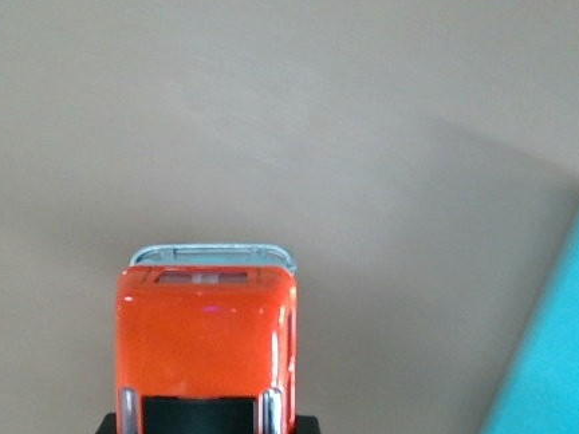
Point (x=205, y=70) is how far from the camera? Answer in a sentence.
From the viewpoint of this photo, point (x=205, y=70) is 0.32 m away.
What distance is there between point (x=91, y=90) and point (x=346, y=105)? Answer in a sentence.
From point (x=91, y=90) to point (x=346, y=105) it is 0.16 m.
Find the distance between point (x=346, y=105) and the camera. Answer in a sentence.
The z-distance from the camera to point (x=346, y=105) is 0.33 m.
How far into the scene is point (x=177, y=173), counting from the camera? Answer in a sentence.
Seen from the camera, point (x=177, y=173) lies at a depth of 0.32 m.
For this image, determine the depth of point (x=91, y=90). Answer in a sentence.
In camera coordinates, point (x=91, y=90) has a depth of 0.31 m.
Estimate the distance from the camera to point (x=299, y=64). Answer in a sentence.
The camera depth at point (x=299, y=64) is 0.32 m.
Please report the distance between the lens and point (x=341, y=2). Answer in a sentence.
The camera is separated from point (x=341, y=2) by 0.32 m.
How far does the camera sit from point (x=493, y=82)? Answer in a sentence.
Point (x=493, y=82) has a depth from the camera of 0.33 m.
